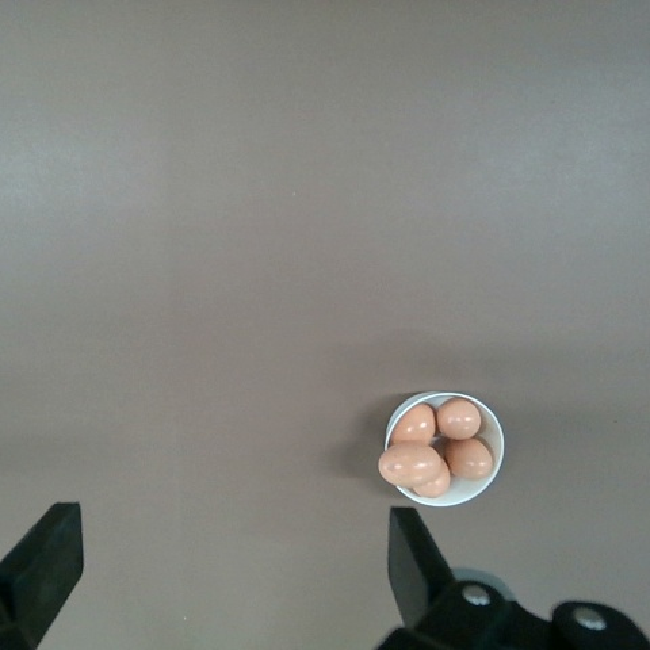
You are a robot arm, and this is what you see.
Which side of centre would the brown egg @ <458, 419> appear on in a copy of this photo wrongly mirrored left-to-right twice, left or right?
Right

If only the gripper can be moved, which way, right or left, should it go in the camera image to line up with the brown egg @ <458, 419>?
Right

